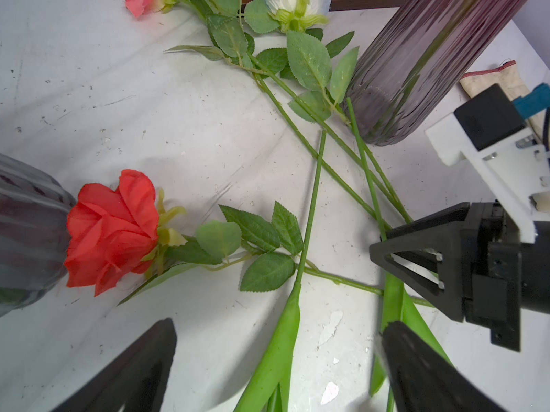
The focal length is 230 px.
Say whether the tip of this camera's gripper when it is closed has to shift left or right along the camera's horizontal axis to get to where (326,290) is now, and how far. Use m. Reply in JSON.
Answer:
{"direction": "right", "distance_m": 0.046}

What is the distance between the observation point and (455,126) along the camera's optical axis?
0.484ft

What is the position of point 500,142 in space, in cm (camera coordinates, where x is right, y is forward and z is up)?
(13.8, 13.6, 3.6)

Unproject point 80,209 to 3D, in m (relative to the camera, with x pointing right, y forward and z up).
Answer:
(-0.128, 0.157, -0.002)

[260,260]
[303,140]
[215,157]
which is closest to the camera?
[260,260]

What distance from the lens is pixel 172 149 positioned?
0.235 meters

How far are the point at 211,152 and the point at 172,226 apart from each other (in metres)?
0.079

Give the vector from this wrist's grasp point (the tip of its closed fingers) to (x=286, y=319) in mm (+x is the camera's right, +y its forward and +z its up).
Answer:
(6, 97, -39)

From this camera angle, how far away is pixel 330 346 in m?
0.208

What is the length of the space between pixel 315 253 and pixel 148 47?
11.11 inches

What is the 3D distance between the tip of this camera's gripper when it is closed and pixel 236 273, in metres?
0.123

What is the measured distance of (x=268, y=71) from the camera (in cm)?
26.7

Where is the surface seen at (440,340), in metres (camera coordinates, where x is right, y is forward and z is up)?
(0.166, 0.228, -0.126)

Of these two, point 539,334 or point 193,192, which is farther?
point 539,334

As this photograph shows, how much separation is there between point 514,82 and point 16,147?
0.653 metres

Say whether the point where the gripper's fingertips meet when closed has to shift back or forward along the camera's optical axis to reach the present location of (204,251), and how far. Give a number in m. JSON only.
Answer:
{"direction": "forward", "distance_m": 0.096}

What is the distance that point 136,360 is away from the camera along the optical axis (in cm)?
7.0

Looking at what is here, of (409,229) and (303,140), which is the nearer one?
(409,229)

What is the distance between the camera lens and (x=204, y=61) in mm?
274

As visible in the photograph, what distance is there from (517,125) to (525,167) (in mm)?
27

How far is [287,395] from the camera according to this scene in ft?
0.592

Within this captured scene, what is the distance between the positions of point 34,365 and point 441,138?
320 mm

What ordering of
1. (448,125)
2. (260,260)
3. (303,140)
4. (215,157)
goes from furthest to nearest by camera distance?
(303,140)
(215,157)
(260,260)
(448,125)

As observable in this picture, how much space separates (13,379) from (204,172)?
0.631 ft

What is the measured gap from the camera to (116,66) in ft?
0.820

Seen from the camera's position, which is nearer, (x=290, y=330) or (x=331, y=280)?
(x=290, y=330)

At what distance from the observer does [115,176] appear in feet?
0.713
